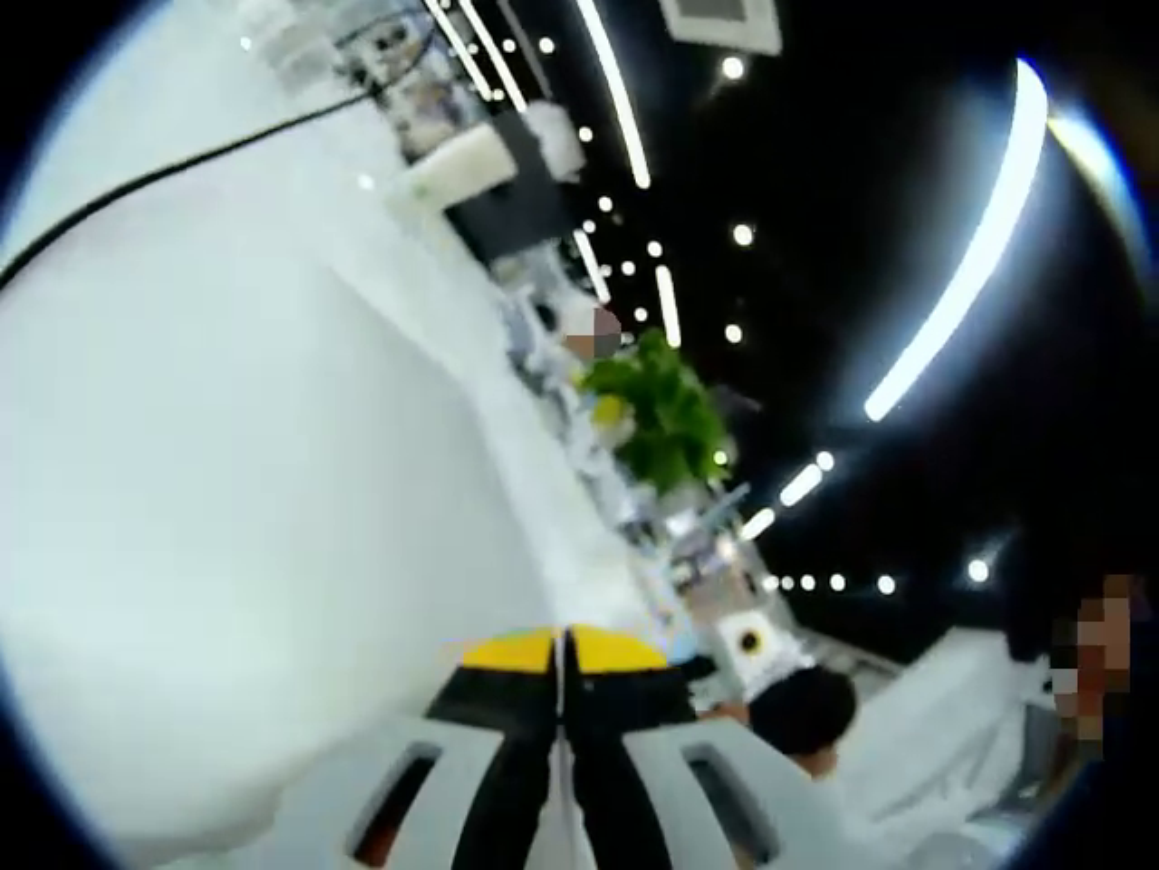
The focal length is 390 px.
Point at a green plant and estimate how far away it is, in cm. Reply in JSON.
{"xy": [670, 452], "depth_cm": 60.9}
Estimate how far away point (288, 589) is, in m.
0.07
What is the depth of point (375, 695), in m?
0.07
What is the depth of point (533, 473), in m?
0.35
